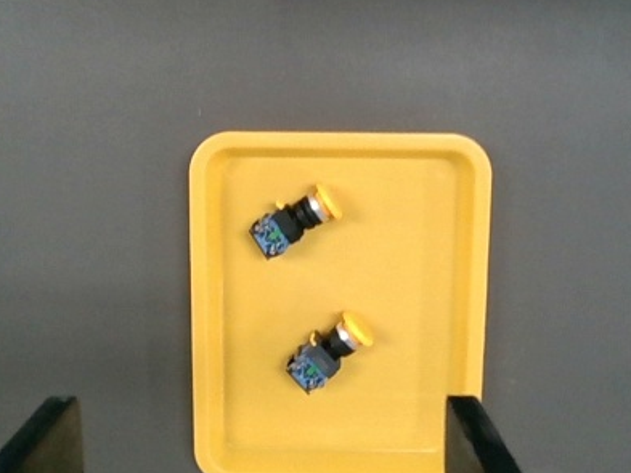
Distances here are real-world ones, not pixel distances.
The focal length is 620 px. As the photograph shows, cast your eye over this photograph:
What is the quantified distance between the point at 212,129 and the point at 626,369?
45.4cm

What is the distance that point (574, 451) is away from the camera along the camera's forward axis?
0.62 meters

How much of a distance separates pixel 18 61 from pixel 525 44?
1.520 feet

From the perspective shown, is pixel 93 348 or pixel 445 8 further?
pixel 93 348

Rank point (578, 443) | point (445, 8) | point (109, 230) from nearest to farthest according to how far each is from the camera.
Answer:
point (445, 8), point (109, 230), point (578, 443)

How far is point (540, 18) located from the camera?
549mm

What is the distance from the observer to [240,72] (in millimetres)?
557

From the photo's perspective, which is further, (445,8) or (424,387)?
(424,387)

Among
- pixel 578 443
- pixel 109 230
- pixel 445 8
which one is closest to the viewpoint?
pixel 445 8

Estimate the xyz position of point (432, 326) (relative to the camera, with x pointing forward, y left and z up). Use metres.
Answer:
(0.598, -0.110, -0.084)

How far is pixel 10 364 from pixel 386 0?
1.639ft

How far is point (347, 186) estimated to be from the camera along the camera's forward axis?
1.881ft

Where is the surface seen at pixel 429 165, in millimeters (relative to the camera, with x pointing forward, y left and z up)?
(570, -104, 65)

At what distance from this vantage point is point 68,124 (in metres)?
0.56

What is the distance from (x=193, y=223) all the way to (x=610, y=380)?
1.386 ft

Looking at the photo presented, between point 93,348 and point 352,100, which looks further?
point 93,348

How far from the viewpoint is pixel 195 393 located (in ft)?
1.91

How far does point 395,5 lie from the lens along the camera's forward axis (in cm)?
54.7

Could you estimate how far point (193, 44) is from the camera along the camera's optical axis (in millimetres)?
552

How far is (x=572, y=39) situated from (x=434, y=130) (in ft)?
0.48

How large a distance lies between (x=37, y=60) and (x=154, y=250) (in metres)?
0.21

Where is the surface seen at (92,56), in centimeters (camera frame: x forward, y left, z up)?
(55.3, 20.5, 16.5)

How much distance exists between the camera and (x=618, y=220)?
0.58 metres
